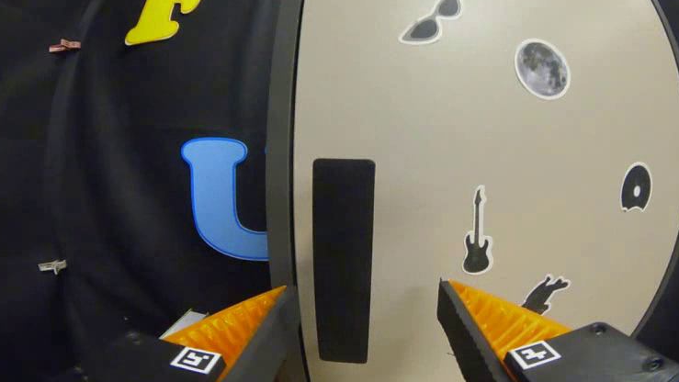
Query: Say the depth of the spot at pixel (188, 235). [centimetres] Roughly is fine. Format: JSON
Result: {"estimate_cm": 70}
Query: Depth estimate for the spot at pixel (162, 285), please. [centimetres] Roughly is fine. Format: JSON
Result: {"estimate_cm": 72}
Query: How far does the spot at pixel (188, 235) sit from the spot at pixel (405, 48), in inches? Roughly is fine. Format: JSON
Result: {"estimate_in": 29}
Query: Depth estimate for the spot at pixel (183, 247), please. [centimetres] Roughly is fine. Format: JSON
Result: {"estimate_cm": 71}
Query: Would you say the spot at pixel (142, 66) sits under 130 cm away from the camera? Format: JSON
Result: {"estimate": true}
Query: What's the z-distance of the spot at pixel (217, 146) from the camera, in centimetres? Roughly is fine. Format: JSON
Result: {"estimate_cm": 67}
